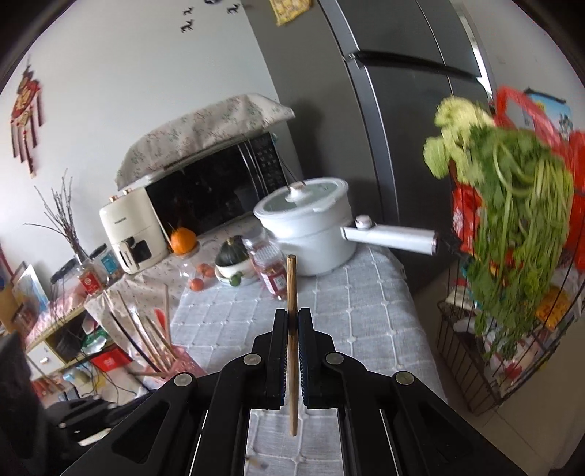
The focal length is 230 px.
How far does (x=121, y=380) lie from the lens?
0.751 meters

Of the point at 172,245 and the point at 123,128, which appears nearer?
the point at 172,245

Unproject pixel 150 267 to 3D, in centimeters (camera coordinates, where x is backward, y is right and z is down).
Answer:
(-71.1, -53.4, 3.4)

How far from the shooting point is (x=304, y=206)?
449mm

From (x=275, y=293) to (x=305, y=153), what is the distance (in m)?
0.671

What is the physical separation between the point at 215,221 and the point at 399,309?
0.601 m

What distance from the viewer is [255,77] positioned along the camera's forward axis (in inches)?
30.48

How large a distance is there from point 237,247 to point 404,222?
1.530ft

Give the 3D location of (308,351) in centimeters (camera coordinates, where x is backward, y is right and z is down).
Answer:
(-8.4, 0.6, 3.7)

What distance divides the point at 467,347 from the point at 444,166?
36.3 centimetres

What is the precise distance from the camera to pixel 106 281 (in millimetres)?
668

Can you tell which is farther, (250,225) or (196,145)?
(250,225)

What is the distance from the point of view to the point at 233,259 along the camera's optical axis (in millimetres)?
579

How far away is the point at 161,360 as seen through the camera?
324 millimetres

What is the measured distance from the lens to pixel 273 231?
19.41 inches

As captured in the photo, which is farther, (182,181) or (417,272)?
(417,272)

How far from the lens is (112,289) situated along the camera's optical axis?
2.163 feet
